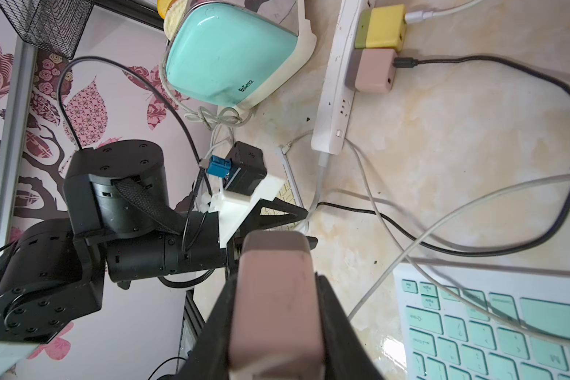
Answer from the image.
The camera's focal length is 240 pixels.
<question>Which way does the mint keyboard at <459, 346> travel if it's shoved outward, away from the photo's middle, left or right?
a. right b. left</question>
<answer>a</answer>
<question>In standard image coordinates, is the x value of the mint keyboard at <459, 346> greater than half the image width?
a. no b. yes</question>
<answer>b</answer>
